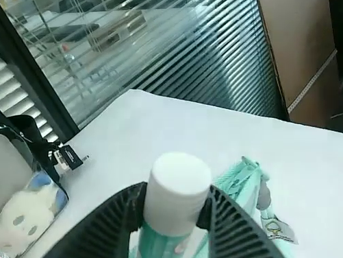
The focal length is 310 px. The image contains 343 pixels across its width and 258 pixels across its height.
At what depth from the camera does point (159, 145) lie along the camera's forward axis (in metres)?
0.541

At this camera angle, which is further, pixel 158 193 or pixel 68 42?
pixel 68 42

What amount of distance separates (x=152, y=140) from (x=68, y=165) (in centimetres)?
14.7

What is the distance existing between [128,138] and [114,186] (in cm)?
11.5

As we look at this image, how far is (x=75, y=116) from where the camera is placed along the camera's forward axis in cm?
70.6

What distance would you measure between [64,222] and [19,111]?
0.268 metres

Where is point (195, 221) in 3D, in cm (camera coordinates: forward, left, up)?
(12.1, -0.9, -3.6)

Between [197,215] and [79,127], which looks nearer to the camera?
[197,215]

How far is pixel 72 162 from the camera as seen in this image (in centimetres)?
50.9

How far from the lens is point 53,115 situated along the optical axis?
0.655 meters

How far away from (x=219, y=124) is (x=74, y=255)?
46.6cm

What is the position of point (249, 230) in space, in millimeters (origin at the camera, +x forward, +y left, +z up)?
(98, -25, -33)

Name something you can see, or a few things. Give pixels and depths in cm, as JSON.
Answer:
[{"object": "glue stick", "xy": [166, 241], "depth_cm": 12.4}]

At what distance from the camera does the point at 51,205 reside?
18.28 inches

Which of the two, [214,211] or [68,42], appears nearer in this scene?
[214,211]

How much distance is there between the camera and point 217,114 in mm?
557

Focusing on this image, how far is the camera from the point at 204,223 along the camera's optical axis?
0.390 feet

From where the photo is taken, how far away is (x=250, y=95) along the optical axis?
3.826ft
